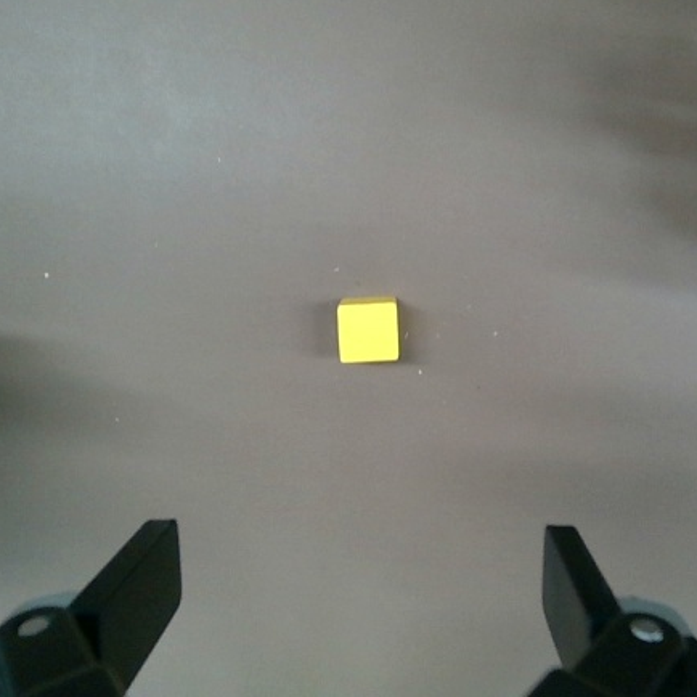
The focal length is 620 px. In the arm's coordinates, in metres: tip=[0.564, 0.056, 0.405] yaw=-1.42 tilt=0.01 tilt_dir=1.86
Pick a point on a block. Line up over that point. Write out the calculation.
Block: pixel (370, 330)
Going straight down, the gripper lands at: (395, 335)
Error right in the picture ≈ -0.022 m
Error up in the picture ≈ 0.004 m
Picture right, in the arm's axes = (cos(yaw), sin(yaw)) = (cos(-1.42), sin(-1.42)) = (0.150, -0.989)
Picture up, in the arm's axes = (-sin(yaw), cos(yaw)) = (0.989, 0.150)
Move = error right × picture right + error up × picture up = -0.022 × (0.150, -0.989) + 0.004 × (0.989, 0.150) = (0.001, 0.022) m
Target = tip + move = (0.564, 0.056) + (0.001, 0.022) = (0.565, 0.078) m
Distance to move = √(0.001² + 0.022²) = 0.022 m
Lined up before the move (within 0.02 m)? 0.022 ≥ 0.02, so no
